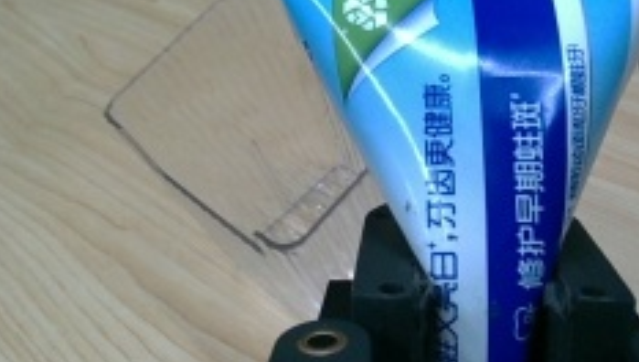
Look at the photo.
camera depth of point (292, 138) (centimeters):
31.2
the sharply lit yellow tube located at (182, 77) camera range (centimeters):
Sharply lit yellow tube not visible.
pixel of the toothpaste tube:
(470, 108)
